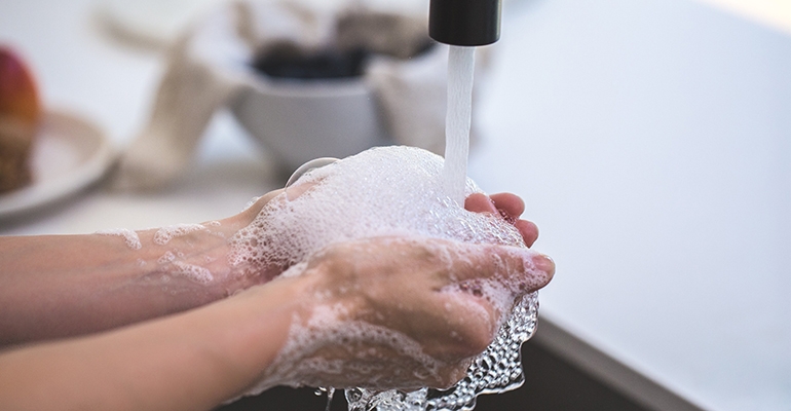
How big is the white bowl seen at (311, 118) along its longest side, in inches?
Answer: ~5 in.
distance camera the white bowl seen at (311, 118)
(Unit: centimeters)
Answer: ~107 cm.
